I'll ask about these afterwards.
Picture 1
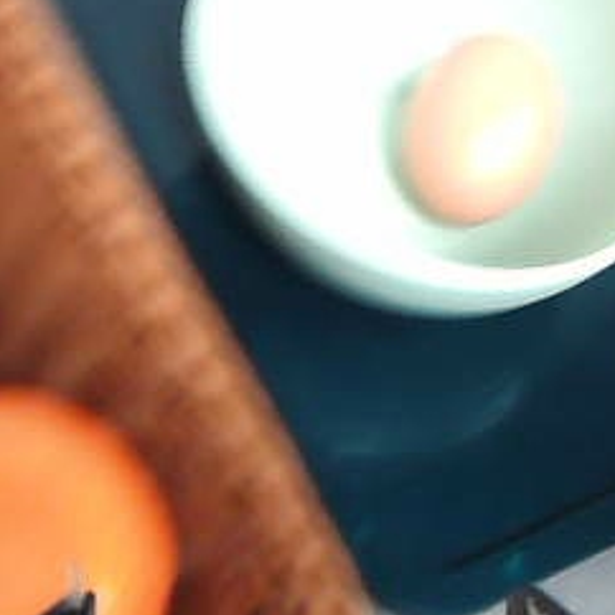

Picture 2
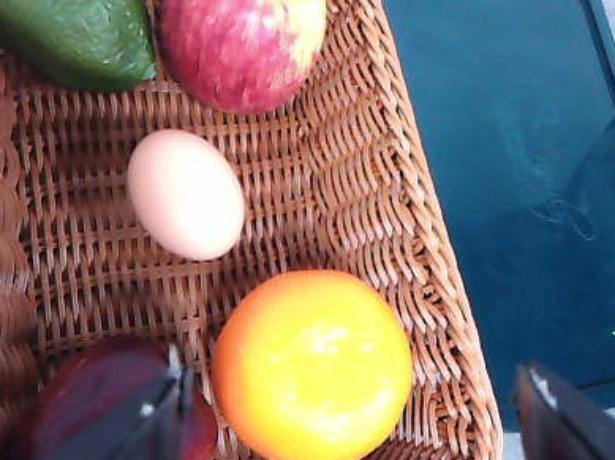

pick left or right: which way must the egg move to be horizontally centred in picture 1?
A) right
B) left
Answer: B
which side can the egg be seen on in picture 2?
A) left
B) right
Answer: A
